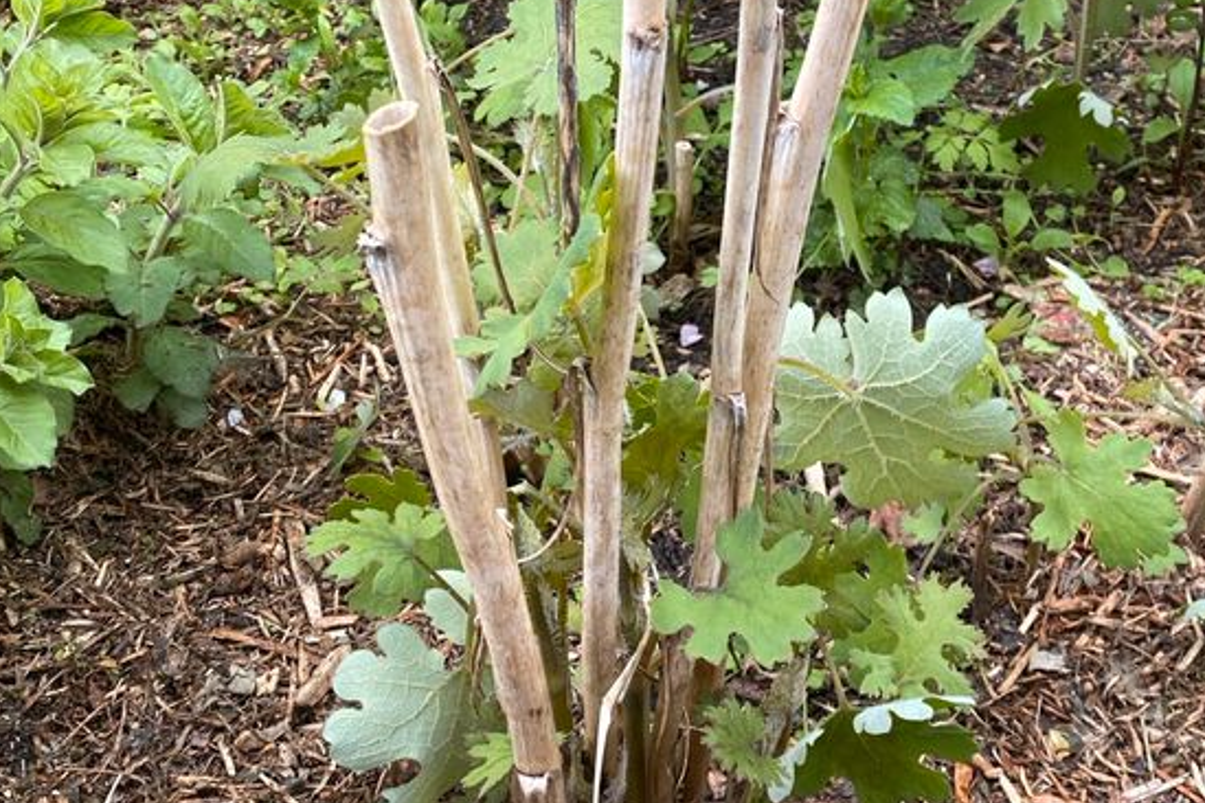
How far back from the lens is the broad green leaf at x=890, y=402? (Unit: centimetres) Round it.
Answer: 78
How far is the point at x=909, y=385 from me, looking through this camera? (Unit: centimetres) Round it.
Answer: 77
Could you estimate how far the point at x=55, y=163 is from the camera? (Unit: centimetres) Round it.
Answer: 98
